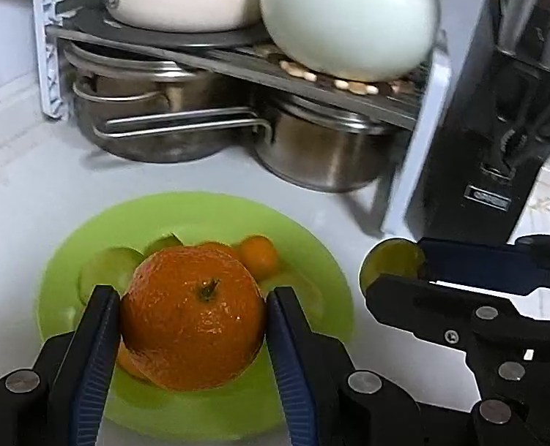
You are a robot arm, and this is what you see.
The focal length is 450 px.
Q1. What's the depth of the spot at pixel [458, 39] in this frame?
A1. 19 in

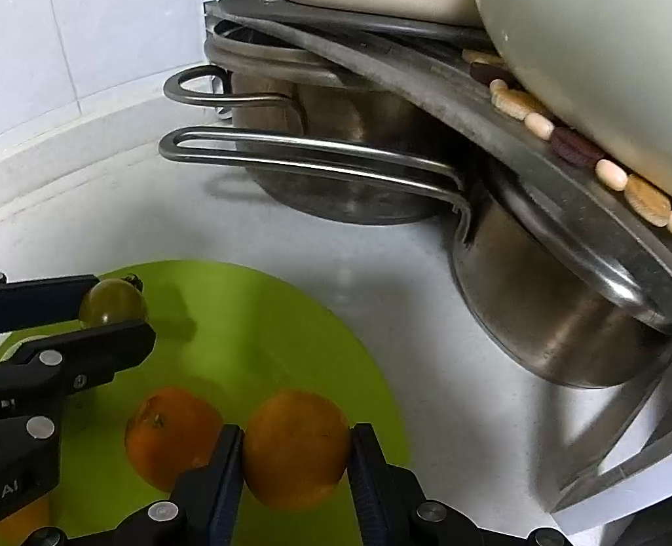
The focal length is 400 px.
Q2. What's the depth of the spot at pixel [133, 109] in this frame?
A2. 12 in

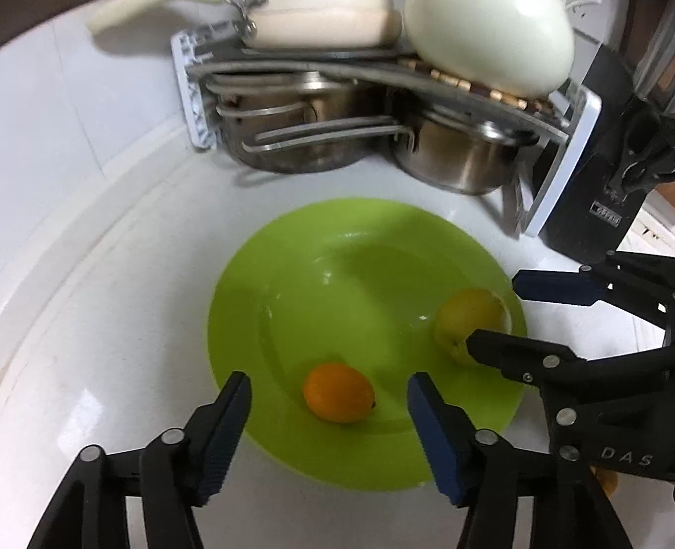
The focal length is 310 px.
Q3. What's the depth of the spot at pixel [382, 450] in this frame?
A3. 6 in

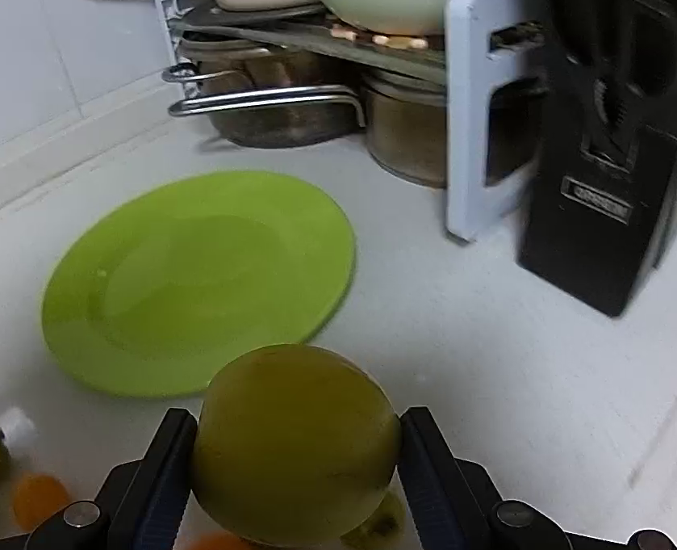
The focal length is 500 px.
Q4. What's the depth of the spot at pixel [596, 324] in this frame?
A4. 11 in

